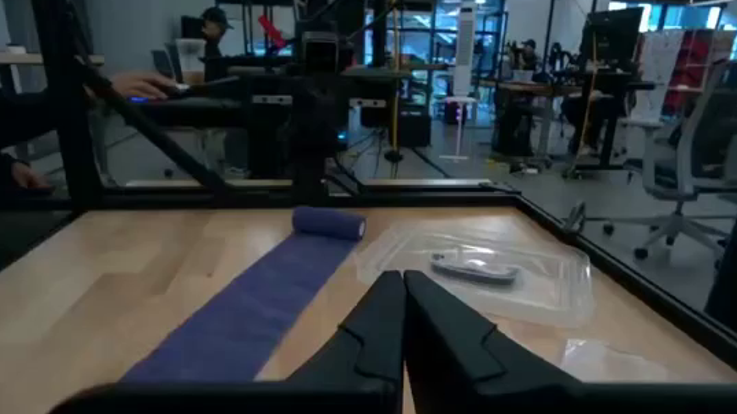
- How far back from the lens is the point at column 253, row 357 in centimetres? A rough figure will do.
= 38
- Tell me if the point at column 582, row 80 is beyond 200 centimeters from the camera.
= Yes
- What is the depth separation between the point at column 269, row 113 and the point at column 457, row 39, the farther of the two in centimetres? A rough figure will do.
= 440
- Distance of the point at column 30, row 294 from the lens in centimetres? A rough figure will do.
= 47
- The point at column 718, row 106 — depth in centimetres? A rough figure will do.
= 253
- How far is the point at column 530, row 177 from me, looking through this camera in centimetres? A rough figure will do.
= 468
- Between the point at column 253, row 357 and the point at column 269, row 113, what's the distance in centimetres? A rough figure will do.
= 33
